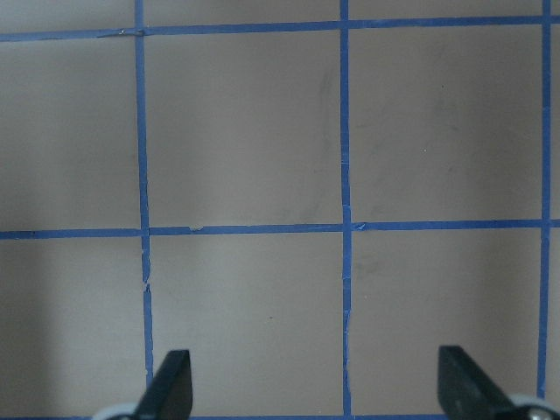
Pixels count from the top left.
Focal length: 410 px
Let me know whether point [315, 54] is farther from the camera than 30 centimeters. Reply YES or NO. YES
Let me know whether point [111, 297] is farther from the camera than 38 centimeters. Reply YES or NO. YES
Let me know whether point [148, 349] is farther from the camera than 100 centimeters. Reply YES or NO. NO
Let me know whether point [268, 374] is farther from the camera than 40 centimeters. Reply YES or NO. YES
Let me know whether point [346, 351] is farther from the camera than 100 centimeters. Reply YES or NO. NO
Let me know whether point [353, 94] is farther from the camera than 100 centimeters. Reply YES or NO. NO
